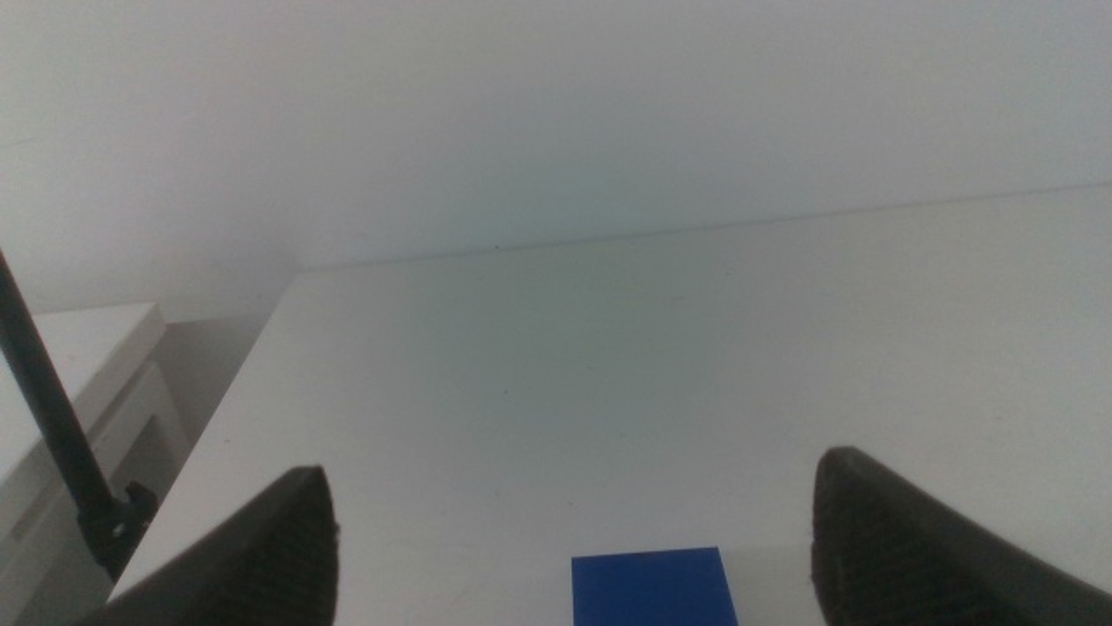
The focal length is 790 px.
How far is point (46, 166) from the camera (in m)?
0.593
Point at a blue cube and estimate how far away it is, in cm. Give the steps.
Location: (655, 588)
Edges: (572, 586), (727, 586)
Apparent size = 727 − 572 = 155 px
Physical size ≈ 5.0 cm
Distance from the camera = focal length × physical size / apparent size = 790 × 5.0 / 155 = 25.5 cm
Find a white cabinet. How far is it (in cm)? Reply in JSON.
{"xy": [87, 376], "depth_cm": 53.1}
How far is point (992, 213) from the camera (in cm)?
60.1
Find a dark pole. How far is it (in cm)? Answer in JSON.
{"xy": [63, 433], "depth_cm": 45.5}
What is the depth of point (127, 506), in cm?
48.7
